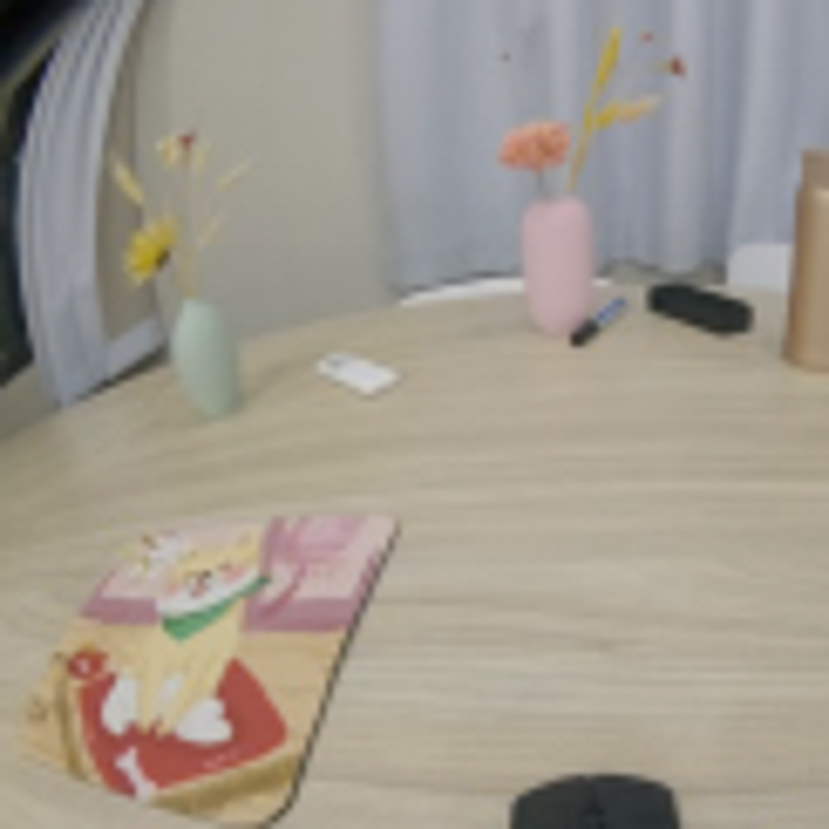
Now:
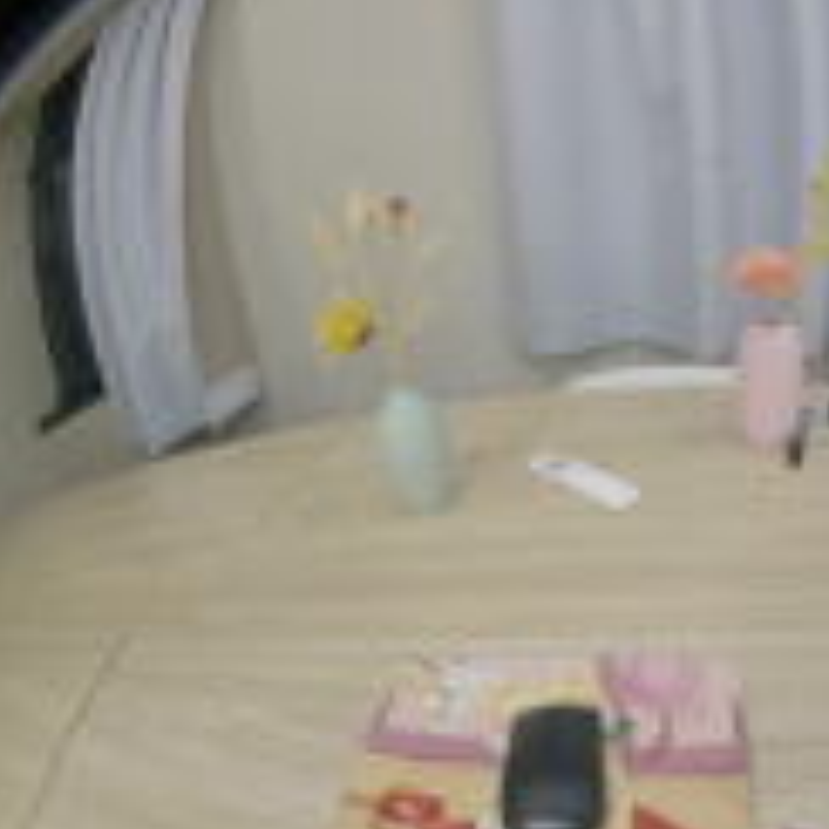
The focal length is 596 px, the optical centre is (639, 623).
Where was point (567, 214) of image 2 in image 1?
[435, 149]
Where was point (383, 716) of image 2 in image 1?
[102, 588]
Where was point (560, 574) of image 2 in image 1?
[286, 453]
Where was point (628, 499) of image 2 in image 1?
[382, 383]
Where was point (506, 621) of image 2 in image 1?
[220, 498]
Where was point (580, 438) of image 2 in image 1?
[379, 342]
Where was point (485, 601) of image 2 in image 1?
[215, 483]
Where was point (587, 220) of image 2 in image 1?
[457, 155]
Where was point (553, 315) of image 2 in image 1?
[420, 249]
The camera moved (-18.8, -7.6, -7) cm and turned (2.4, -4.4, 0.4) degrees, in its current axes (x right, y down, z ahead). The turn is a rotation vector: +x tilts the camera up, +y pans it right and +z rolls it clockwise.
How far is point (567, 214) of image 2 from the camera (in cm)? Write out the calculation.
Match in image 1: (435, 149)
Lens distortion: too large to triangulate
Estimated depth ≈ 91.7 cm
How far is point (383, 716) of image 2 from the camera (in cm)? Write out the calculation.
Match in image 1: (102, 588)
Lens distortion: too large to triangulate
Estimated depth ≈ 39.4 cm
